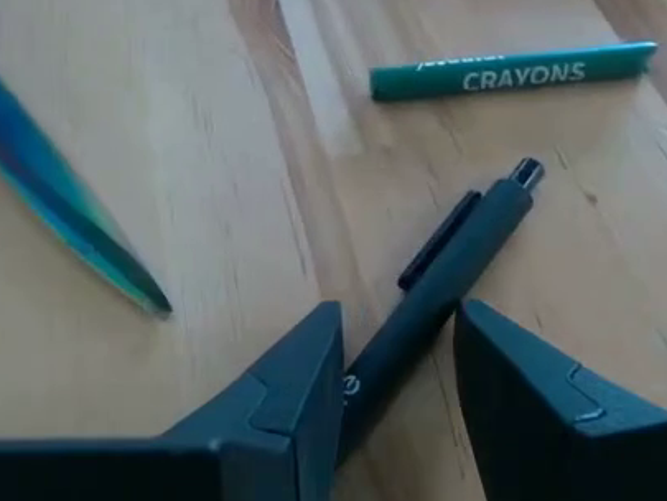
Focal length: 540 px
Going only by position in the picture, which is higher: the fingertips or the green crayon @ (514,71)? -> In the picture, the green crayon @ (514,71) appears higher than the fingertips.
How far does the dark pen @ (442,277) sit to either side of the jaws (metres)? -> Roughly 0.011 metres right.
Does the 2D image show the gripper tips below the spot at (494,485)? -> No.
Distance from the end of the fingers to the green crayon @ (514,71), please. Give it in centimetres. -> 7.5 centimetres from the fingertips.
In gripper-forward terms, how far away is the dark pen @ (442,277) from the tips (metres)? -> Estimated 0.007 metres.
